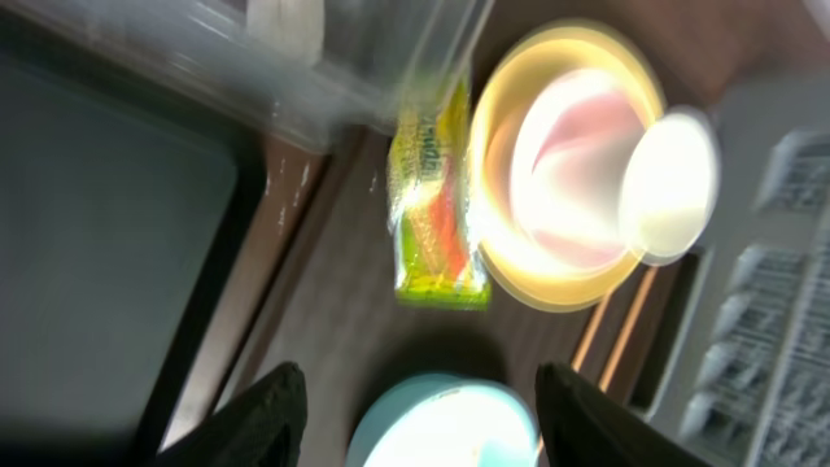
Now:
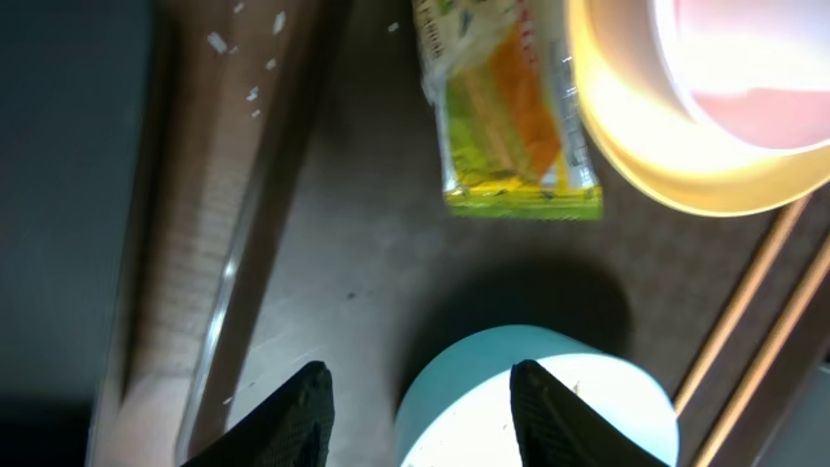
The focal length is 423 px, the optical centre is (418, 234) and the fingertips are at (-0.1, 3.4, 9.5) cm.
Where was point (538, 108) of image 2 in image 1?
[453, 240]
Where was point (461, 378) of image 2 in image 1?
[397, 409]
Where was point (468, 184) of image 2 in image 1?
[409, 285]
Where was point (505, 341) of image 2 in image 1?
[428, 383]
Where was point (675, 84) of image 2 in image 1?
[524, 229]
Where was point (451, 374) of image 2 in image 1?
[391, 406]
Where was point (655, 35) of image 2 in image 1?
[513, 207]
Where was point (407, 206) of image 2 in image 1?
[370, 295]
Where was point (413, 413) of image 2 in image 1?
[362, 440]
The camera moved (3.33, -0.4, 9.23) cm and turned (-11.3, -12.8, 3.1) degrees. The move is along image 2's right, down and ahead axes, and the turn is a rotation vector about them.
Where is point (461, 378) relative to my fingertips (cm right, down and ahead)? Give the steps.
Match in image 1: (397, 409)
Lens distortion: small
Without the rotation = (397, 409) rotated by (11.3, 12.8, -3.1) degrees = (498, 318)
Disparity in y = 318 - 378 = -60 px
Pixels from centre = 318 - 234 = 84 px
Depth = (focal length · move down - pixels from centre · move ahead) / disparity = (423 · (-0.4) - 84 · 9.23) / (-60) = (-169.2 - 775.32) / (-60) = -944.52 / (-60) = 15.7 cm
Right of the camera = (x - centre x) · depth / focal length = (461 - 418) · 15.7 / 423 = 1.6 cm
Down from the camera = (y - centre y) · depth / focal length = (378 - 234) · 15.7 / 423 = 5.3 cm
From the fingertips = (right, down, depth) - fingertips = (1.6, 5.3, 15.7) - (-0.1, 3.4, 9.5) = (1.7, 1.9, 6.2) cm
Between the fingers? no
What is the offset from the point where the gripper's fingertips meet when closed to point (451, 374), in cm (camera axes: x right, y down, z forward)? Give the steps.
Match in image 1: (391, 406)
Lens distortion: small
Without the rotation = (391, 406) rotated by (11.3, 12.8, -3.1) degrees = (492, 315)
Disparity in y = 315 - 374 = -59 px
Pixels from centre = 315 - 234 = 81 px
Depth = (focal length · move down - pixels from centre · move ahead) / disparity = (423 · (-0.4) - 81 · 9.23) / (-59) = (-169.2 - 747.63) / (-59) = -916.83 / (-59) = 15.5 cm
Right of the camera = (x - centre x) · depth / focal length = (451 - 418) · 15.5 / 423 = 1.2 cm
Down from the camera = (y - centre y) · depth / focal length = (374 - 234) · 15.5 / 423 = 5.1 cm
From the fingertips = (right, down, depth) - fingertips = (1.2, 5.1, 15.5) - (-0.1, 3.4, 9.5) = (1.3, 1.7, 6.0) cm
Between the fingers? no
